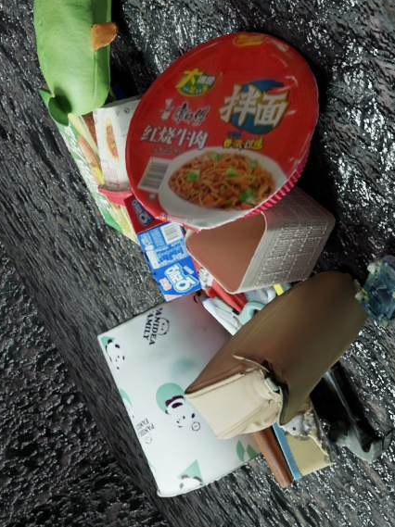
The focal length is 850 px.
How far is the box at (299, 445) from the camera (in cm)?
109.6
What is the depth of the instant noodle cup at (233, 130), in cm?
76.9
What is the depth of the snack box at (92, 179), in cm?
117.7
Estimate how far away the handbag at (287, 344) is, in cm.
87.5
